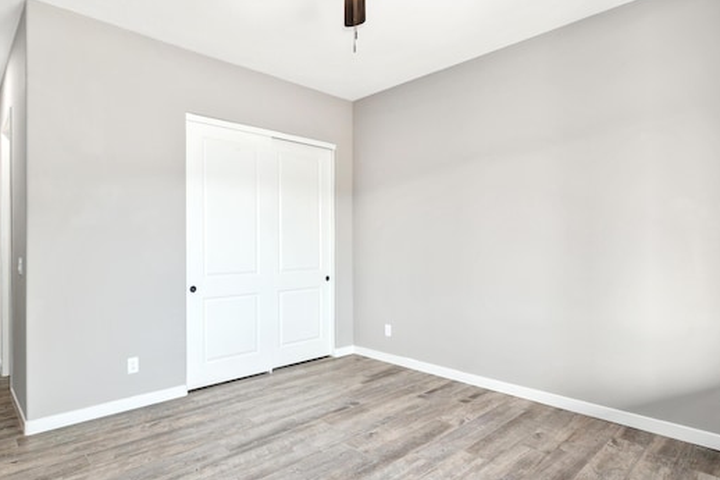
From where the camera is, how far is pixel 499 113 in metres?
3.58

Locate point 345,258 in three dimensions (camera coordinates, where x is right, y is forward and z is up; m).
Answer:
(-0.18, 4.74, -0.21)

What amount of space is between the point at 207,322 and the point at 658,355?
337cm

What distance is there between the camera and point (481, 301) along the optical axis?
12.1 ft

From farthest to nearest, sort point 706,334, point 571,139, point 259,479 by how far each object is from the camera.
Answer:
1. point 571,139
2. point 706,334
3. point 259,479

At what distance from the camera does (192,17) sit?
2976 millimetres

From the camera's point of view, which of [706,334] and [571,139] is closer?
[706,334]

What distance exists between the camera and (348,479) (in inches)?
86.3

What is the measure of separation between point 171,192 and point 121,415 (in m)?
1.72

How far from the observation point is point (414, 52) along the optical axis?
361 cm

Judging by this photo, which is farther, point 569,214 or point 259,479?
point 569,214

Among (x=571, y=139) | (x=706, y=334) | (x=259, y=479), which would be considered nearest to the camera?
(x=259, y=479)

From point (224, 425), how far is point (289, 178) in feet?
7.79

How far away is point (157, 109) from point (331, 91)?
1.88m

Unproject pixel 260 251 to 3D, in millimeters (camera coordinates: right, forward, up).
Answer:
(-964, 3954, -110)

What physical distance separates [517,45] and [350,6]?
6.36ft

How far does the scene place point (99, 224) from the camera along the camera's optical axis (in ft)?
9.59

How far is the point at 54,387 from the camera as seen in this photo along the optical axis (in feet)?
8.84

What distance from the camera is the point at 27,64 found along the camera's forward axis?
2.67 meters

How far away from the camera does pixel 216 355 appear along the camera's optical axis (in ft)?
11.8

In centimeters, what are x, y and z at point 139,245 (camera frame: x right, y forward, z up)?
(-170, 312, -4)

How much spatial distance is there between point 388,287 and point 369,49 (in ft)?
7.58

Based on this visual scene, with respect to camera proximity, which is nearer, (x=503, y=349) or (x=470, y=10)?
(x=470, y=10)
